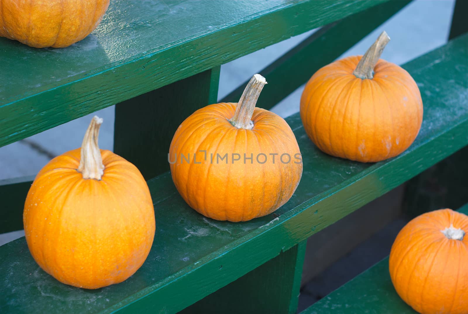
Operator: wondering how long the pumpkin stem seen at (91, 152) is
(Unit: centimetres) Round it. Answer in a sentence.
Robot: Measured along its longest side, the pumpkin stem seen at (91, 152) is about 8 centimeters.
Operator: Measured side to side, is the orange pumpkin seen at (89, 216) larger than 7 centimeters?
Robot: yes
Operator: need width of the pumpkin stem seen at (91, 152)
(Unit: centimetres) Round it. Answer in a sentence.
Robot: The width of the pumpkin stem seen at (91, 152) is 2 centimeters.
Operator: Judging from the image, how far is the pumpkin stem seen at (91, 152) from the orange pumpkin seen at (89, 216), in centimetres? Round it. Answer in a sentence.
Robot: The estimated distance from the orange pumpkin seen at (89, 216) to the pumpkin stem seen at (91, 152) is 8 centimeters.
